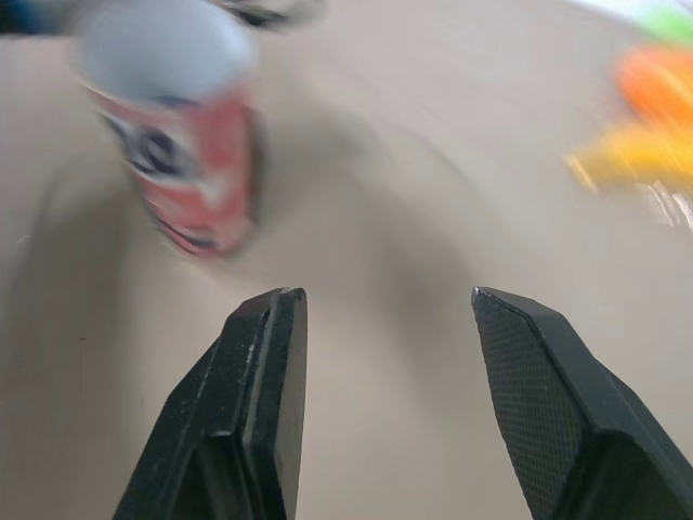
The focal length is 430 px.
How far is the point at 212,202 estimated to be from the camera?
231 millimetres

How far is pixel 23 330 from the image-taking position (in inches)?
9.35

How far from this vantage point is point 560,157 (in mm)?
341

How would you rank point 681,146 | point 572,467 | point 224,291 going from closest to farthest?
point 572,467
point 224,291
point 681,146

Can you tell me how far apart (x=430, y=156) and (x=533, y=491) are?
0.301 meters

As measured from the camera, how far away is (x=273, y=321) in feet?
0.247

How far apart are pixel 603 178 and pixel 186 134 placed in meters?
0.302

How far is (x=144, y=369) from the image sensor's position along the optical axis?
0.220 m

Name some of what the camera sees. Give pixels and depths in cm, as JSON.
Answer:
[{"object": "blurred tube", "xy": [185, 141], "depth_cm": 18.7}]

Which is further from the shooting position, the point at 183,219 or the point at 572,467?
the point at 183,219

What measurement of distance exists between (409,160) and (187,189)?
18.7cm

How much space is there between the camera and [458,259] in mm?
265

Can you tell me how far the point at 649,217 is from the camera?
0.959ft

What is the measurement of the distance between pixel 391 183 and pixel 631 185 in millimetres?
183

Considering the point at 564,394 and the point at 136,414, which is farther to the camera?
the point at 136,414

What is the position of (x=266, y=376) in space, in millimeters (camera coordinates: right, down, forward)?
(-12, 18, 64)

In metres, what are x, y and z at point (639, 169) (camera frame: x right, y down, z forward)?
(0.231, -0.072, 0.328)

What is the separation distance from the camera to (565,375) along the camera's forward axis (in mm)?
64
